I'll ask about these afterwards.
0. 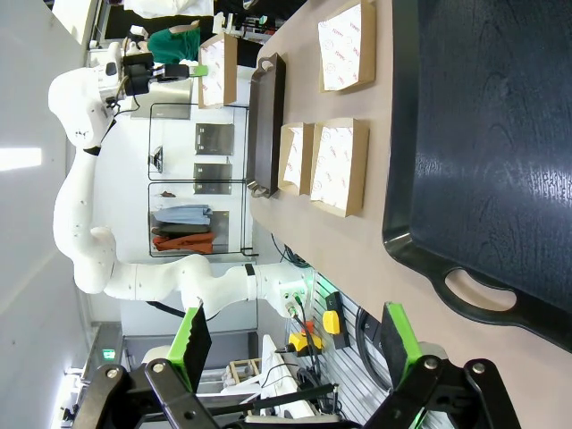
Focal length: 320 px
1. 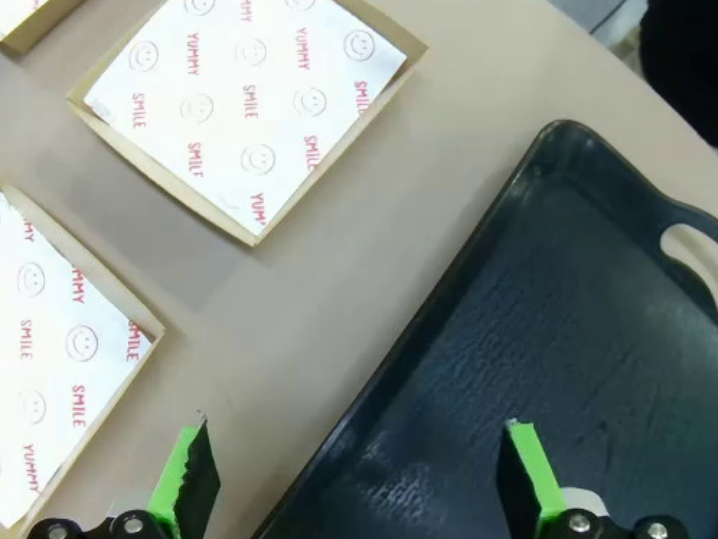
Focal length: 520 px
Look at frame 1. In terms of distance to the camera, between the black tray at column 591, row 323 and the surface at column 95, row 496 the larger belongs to the black tray at column 591, row 323.
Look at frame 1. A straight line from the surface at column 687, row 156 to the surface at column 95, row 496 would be forty-one centimetres long.
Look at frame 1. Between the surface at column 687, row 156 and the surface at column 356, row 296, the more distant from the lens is the surface at column 687, row 156.
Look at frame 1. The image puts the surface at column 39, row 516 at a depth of twenty-one centimetres.
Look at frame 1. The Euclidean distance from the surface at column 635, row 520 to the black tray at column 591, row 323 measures twelve centimetres.
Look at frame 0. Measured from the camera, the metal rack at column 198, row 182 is four hundred three centimetres away.
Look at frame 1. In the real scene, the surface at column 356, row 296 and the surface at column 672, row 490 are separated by twenty-two centimetres, point to point.
